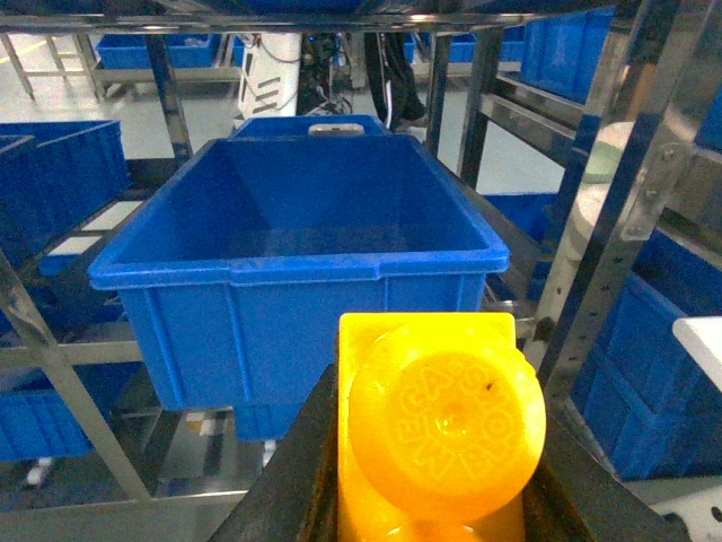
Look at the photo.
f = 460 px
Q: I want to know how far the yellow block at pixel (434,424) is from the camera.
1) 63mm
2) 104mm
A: 1) 63mm
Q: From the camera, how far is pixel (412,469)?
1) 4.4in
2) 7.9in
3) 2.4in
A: 3) 2.4in
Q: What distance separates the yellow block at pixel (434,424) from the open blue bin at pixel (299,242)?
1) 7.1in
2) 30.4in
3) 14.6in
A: 2) 30.4in
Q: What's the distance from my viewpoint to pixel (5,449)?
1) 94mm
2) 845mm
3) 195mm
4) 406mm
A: 2) 845mm
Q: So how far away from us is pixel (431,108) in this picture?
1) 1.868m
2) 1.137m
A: 2) 1.137m
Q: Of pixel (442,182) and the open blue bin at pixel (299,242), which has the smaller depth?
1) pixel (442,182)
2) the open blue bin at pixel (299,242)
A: 1) pixel (442,182)
